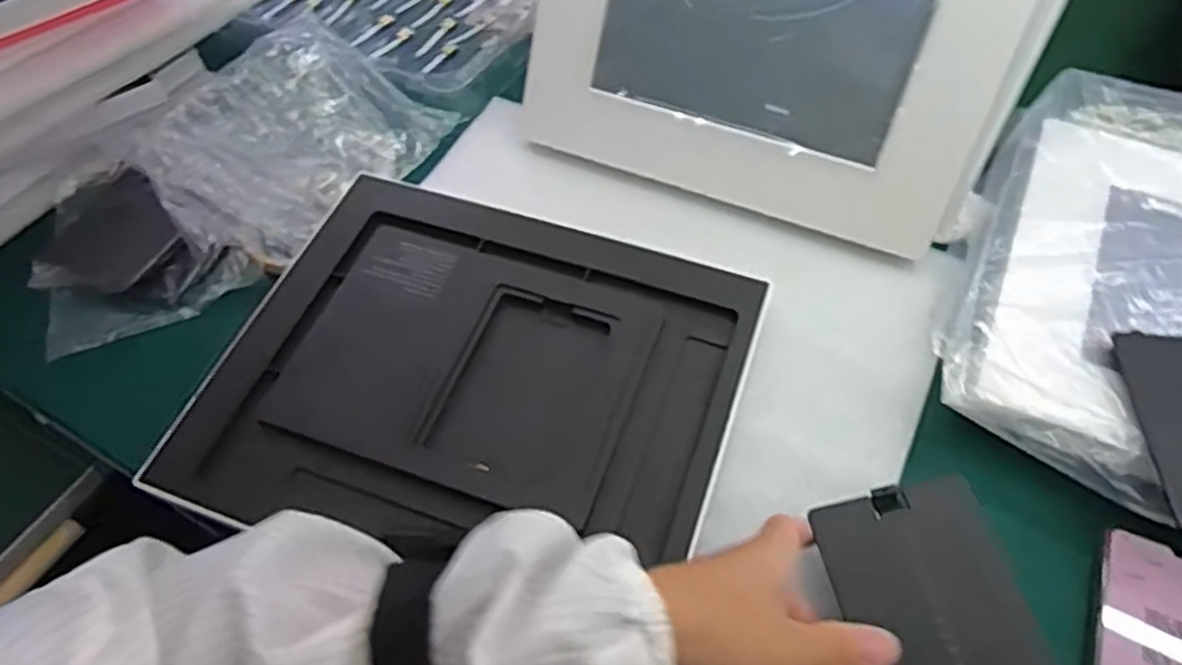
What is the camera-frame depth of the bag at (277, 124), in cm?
54.8
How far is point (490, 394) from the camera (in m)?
0.44
